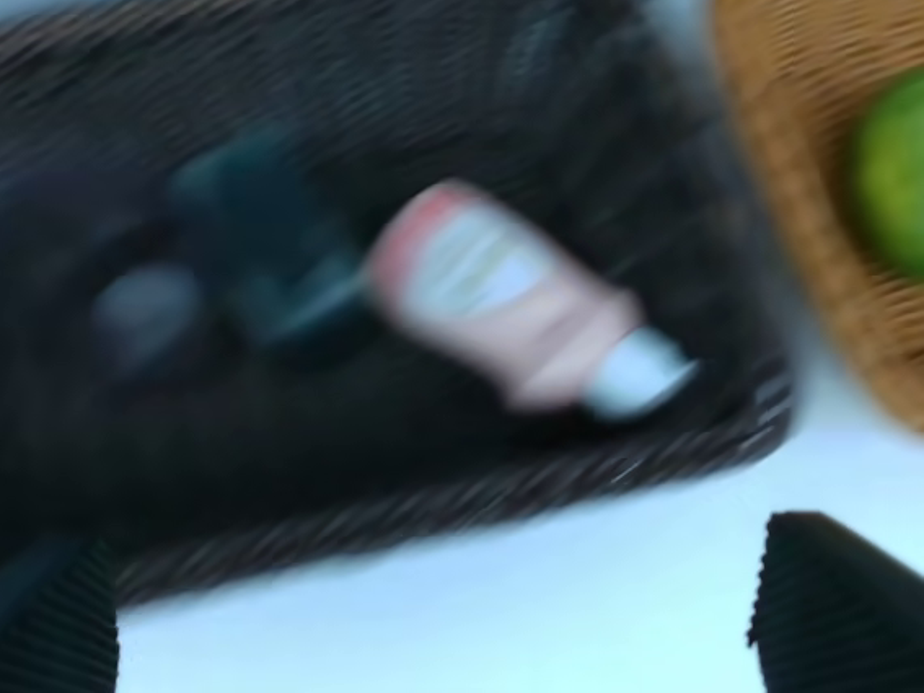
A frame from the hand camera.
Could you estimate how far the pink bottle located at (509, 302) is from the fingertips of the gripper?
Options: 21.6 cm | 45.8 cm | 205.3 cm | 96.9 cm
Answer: 21.6 cm
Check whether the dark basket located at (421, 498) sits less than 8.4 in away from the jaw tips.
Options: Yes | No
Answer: Yes
